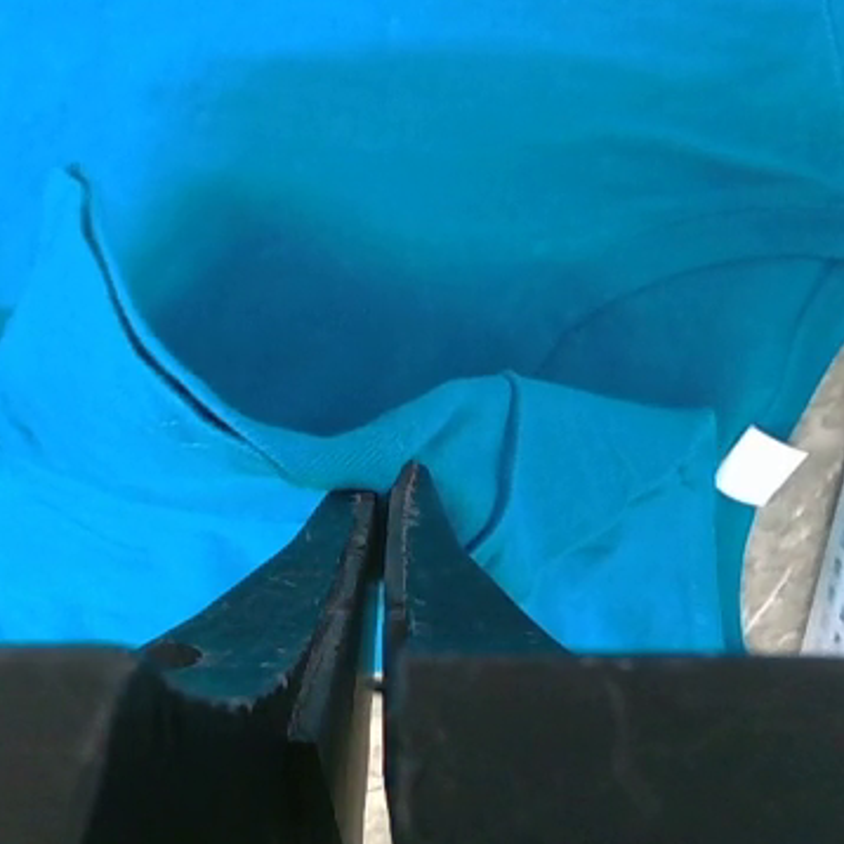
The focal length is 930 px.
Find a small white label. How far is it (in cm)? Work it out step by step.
Location: (760, 463)
Opposite edges: (734, 499), (776, 442)
Span in pixels = √((776 − 734)² + (499 − 442)²) = 71 px
Real span ≈ 2.4 cm
Depth = focal length × real span / span in pixels = 930 × 2.4 / 71 = 31.4 cm
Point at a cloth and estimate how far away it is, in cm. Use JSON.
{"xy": [465, 121], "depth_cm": 27.5}
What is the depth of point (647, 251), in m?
0.295
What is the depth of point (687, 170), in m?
0.290
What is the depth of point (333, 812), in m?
0.066
